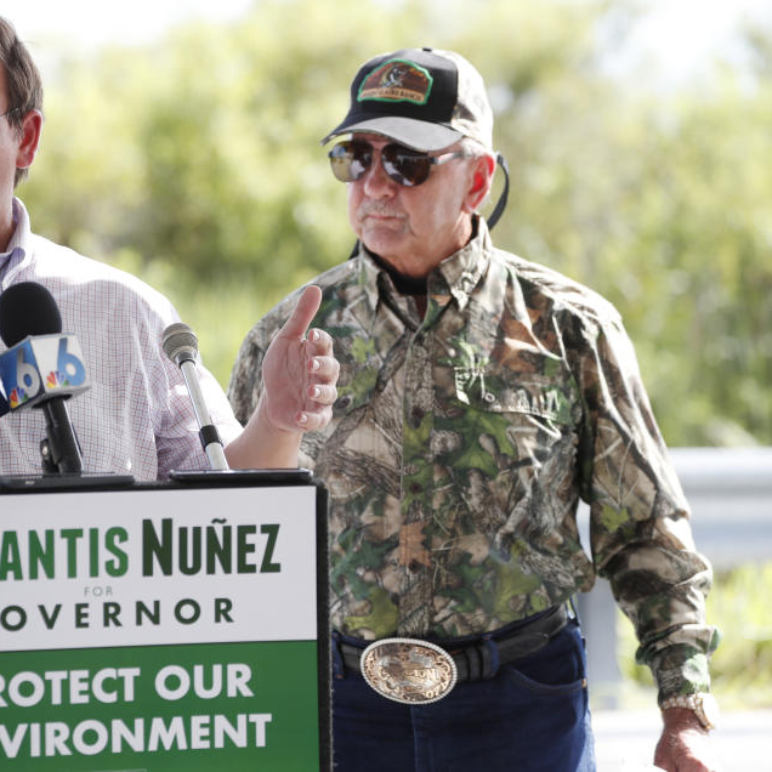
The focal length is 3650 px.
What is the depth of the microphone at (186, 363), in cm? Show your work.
Opposite edges: (174, 323), (212, 470)
Actual size parallel to the image plane ≈ 14.7 cm
Apparent size = √((212 − 174)² + (470 − 323)²) = 152 px
Depth = focal length × actual size ÷ apparent size = 3650 × 14.7 ÷ 152 = 353.0 cm
